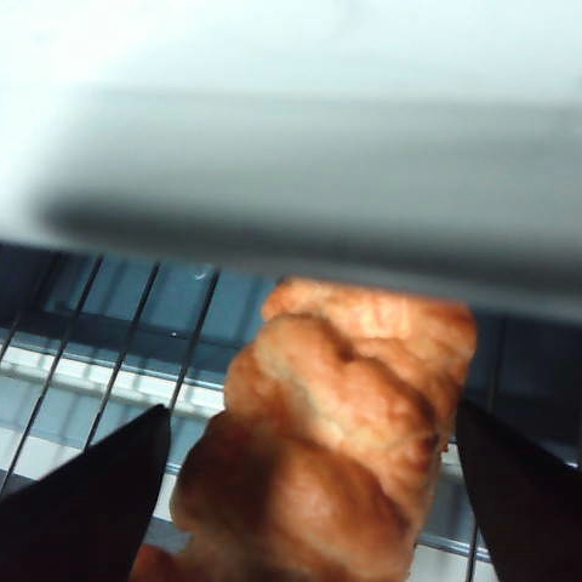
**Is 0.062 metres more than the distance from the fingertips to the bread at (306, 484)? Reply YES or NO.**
YES

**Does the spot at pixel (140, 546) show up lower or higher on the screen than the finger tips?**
lower

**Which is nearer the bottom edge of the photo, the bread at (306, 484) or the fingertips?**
the bread at (306, 484)

